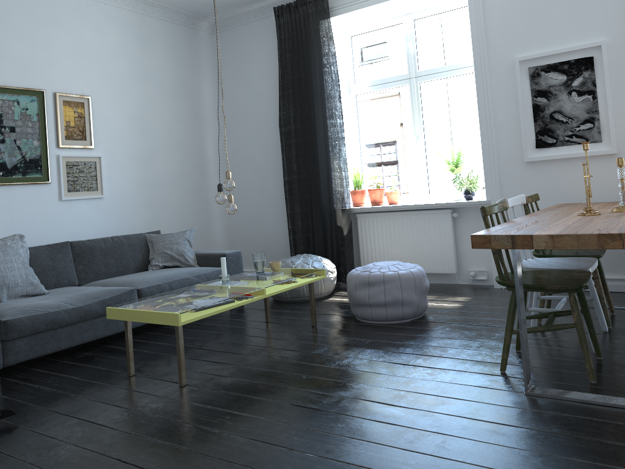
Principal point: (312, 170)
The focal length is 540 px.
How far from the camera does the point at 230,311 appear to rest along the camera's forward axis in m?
4.60

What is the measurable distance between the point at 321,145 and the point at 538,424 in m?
3.75

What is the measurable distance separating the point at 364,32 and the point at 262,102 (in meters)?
1.38

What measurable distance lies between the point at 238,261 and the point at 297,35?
244 cm

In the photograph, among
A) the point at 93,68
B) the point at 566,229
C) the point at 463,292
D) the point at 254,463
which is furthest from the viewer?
the point at 93,68

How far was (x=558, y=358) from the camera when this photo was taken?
9.19 ft

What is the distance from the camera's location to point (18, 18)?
4580 mm

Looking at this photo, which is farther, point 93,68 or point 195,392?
point 93,68

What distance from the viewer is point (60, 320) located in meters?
3.42

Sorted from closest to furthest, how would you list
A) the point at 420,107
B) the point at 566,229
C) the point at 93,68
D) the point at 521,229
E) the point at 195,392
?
the point at 566,229 → the point at 521,229 → the point at 195,392 → the point at 93,68 → the point at 420,107

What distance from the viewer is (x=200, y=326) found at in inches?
163

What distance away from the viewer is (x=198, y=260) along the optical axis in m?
4.94

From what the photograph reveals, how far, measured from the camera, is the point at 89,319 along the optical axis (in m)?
3.63

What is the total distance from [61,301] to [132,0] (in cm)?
327

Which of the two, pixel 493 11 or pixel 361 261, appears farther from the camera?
pixel 361 261

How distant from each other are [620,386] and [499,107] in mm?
2767

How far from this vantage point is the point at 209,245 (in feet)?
20.3

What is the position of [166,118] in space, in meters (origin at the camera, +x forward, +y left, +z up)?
(5.83, 1.59, 0.57)

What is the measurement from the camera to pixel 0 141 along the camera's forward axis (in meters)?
4.36

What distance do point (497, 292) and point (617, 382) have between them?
2094 millimetres

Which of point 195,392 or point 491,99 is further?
point 491,99

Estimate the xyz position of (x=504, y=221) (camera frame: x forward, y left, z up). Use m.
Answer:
(2.99, -1.07, -0.29)

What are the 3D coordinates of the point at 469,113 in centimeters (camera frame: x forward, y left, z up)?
(532, -155, 56)
